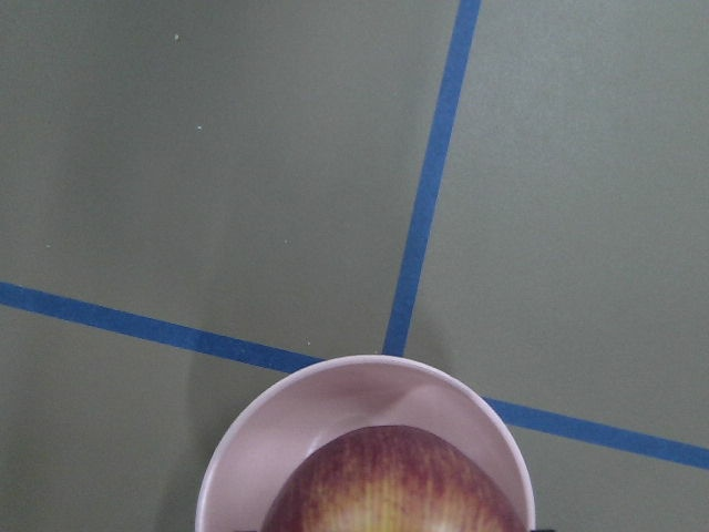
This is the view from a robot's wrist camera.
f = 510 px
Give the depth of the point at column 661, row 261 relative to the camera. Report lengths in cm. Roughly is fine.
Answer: 25
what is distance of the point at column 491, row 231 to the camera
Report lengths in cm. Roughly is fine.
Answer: 24
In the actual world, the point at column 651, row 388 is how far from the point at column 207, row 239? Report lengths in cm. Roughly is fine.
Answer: 22
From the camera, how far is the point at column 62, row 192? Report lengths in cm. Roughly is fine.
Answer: 23
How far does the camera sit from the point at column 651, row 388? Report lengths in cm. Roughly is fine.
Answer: 25
